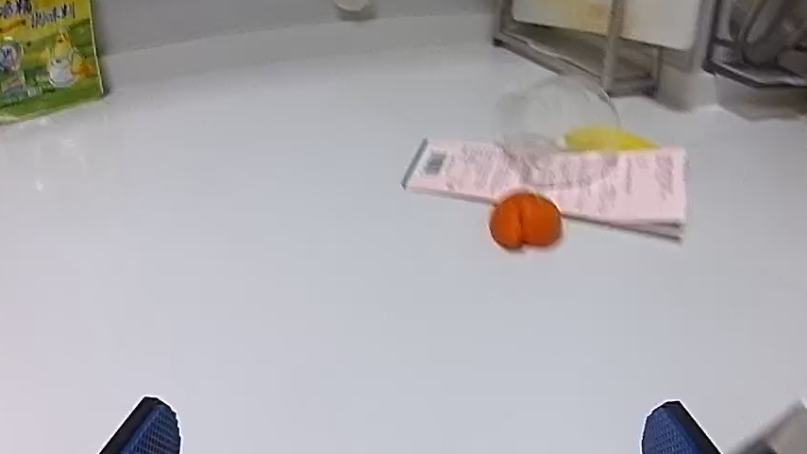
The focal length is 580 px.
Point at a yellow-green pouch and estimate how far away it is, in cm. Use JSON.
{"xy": [42, 36], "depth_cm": 47.5}
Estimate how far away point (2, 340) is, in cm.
23.8
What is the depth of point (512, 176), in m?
0.38
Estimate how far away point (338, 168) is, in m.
0.41
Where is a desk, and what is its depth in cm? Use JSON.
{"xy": [224, 319], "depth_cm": 26.7}
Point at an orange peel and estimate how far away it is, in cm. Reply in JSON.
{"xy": [526, 222], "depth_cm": 32.0}
